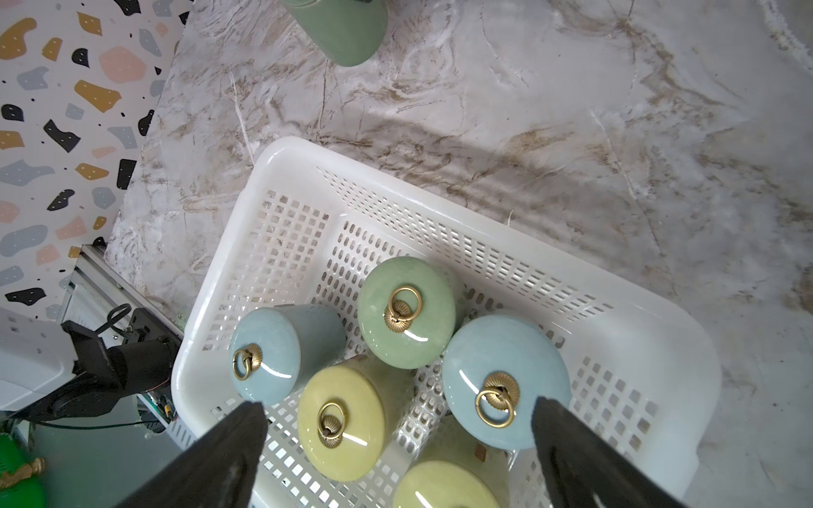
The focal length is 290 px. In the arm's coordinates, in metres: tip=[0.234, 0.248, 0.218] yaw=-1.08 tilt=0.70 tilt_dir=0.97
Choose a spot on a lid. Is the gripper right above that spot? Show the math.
Lid: at (501, 352)
Going straight down, the gripper lands at: (459, 355)
Offset right in the image ≈ 0.027 m
Offset up in the image ≈ 0.004 m
Image right, in the arm's axes = (cos(yaw), sin(yaw)) = (cos(-1.08), sin(-1.08)) = (0.471, -0.882)
Image up, in the arm's axes = (-sin(yaw), cos(yaw)) = (0.882, 0.471)
Move = offset right × image right + offset up × image up = 0.027 × (0.471, -0.882) + 0.004 × (0.882, 0.471) = (0.016, -0.022) m
New position = tip + move = (0.234, 0.248) + (0.016, -0.022) = (0.250, 0.226) m
Distance to move = √(0.016² + (-0.022)²) = 0.027 m
Lined up (within 0.02 m)? 0.027 ≥ 0.02, so no
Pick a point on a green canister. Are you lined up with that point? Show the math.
Green canister: at (458, 473)
Going straight down, the gripper lands at: (459, 355)
Offset right in the image ≈ -0.004 m
Offset up in the image ≈ -0.073 m
Image right, in the arm's axes = (cos(yaw), sin(yaw)) = (cos(-1.08), sin(-1.08)) = (0.471, -0.882)
Image up, in the arm's axes = (-sin(yaw), cos(yaw)) = (0.882, 0.471)
Move = offset right × image right + offset up × image up = -0.004 × (0.471, -0.882) + (-0.073) × (0.882, 0.471) = (-0.066, -0.031) m
New position = tip + move = (0.234, 0.248) + (-0.066, -0.031) = (0.168, 0.217) m
Distance to move = √((-0.066)² + (-0.031)²) = 0.073 m
Lined up (within 0.02 m)? 0.073 ≥ 0.02, so no
